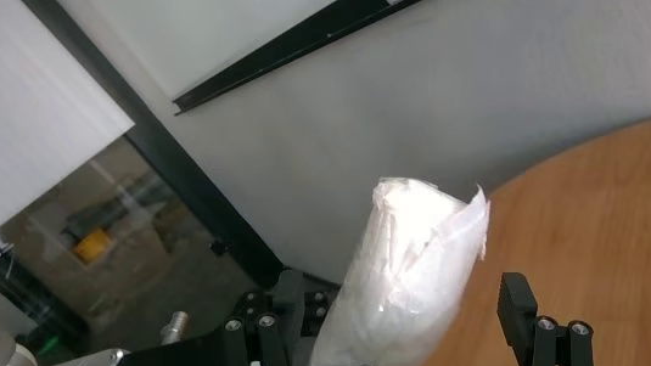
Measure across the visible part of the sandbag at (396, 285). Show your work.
Real size: about 4.6 cm
Endpoints: (350, 268), (458, 309)
Size in the image = sqrt((458 - 350)^2 + (309 - 268)^2) = 116 px
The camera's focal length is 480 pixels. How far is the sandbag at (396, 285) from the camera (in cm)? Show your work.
Depth = focal length * real size / size in the image = 480 * 4.6 / 116 = 19.0 cm
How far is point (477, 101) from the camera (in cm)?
74.7
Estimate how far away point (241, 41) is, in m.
1.09
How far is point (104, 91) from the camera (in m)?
1.90
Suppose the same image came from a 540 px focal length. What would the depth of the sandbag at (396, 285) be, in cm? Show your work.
Depth = focal length * real size / size in the image = 540 * 4.6 / 116 = 21.4 cm
